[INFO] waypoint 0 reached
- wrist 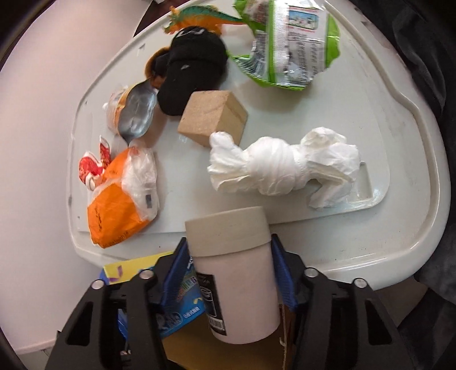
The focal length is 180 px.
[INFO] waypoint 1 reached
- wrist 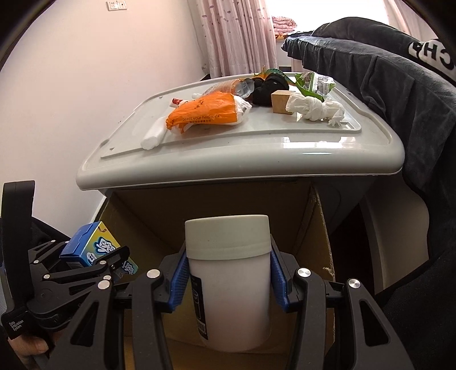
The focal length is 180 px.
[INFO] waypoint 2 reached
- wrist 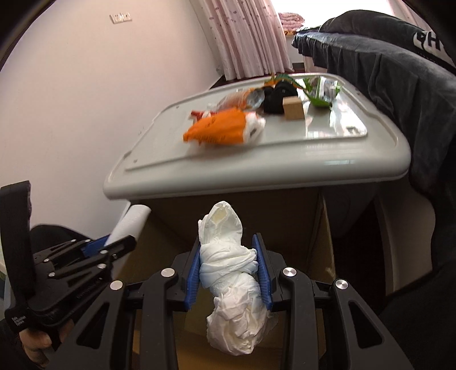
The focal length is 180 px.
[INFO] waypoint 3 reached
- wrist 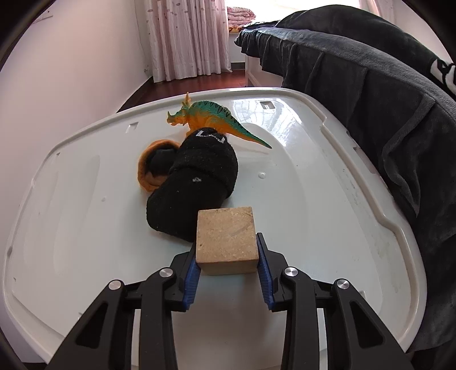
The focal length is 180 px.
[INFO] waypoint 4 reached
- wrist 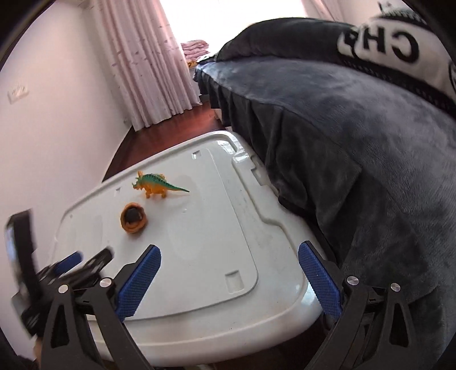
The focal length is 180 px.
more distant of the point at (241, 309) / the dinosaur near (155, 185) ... The dinosaur near (155, 185).
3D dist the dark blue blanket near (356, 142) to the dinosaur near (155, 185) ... 30.3 centimetres.
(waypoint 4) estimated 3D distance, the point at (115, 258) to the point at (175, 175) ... 20.8 centimetres.
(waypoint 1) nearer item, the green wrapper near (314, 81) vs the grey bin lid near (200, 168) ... The grey bin lid.
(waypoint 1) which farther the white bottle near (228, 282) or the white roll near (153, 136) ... The white roll.
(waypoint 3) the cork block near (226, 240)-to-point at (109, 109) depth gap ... 77.0 centimetres.
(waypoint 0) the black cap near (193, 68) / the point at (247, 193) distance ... 11.0 centimetres.
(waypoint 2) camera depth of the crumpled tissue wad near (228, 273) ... 8.7 centimetres.
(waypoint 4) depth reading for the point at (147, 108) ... 157.9 centimetres.
